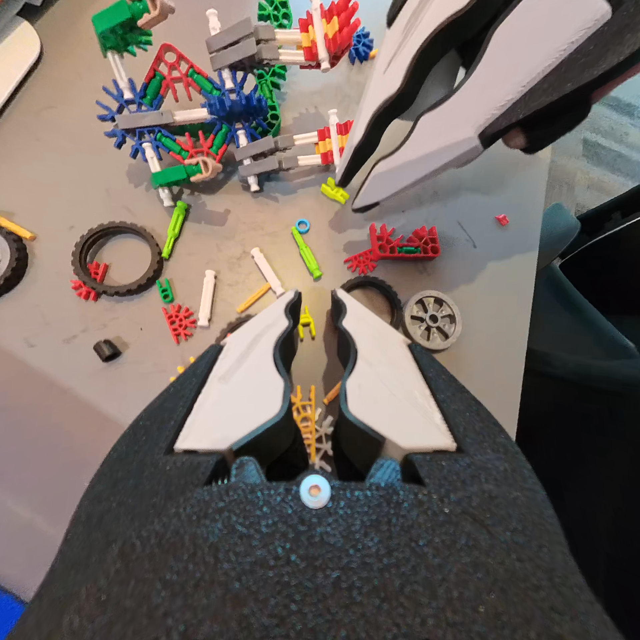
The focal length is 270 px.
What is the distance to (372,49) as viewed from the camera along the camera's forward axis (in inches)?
8.64

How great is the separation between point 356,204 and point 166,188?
0.115 meters

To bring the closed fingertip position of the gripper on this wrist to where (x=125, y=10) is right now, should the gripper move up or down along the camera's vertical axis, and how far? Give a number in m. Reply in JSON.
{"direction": "up", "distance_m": 0.119}

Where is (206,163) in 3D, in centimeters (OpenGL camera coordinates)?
(-6.0, 8.4, -14.4)

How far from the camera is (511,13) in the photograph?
0.091 metres

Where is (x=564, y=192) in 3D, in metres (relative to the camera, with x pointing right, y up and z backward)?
(1.375, 0.718, -1.513)

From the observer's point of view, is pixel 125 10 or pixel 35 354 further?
pixel 35 354

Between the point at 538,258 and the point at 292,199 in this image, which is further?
the point at 538,258

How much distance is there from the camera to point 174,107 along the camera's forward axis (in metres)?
0.187

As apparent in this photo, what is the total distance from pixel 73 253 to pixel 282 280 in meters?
0.114

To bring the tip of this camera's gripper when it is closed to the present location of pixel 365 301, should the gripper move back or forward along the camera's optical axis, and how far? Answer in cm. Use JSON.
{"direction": "forward", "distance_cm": 2.2}

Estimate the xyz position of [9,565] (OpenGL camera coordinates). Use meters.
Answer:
(-0.141, -0.111, -0.122)

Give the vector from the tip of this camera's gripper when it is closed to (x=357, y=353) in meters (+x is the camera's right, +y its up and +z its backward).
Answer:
(0.012, -0.027, 0.061)

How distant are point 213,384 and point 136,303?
0.110 meters

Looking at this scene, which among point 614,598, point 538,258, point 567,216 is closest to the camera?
point 614,598

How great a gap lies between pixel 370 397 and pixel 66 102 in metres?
0.266

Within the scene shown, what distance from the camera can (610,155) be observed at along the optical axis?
1.636 meters

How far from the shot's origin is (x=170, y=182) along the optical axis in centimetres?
14.8

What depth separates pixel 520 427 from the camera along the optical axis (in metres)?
0.185

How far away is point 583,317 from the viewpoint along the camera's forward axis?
2.350ft

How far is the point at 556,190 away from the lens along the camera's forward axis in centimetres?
150.9

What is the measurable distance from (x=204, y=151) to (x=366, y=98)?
0.097m

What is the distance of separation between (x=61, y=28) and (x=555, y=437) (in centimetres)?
43.1

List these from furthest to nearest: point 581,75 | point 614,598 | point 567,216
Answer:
point 567,216
point 614,598
point 581,75

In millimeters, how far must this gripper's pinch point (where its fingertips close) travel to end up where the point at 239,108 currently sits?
113

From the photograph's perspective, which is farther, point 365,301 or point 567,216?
point 567,216

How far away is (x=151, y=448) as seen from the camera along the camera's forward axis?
0.205ft
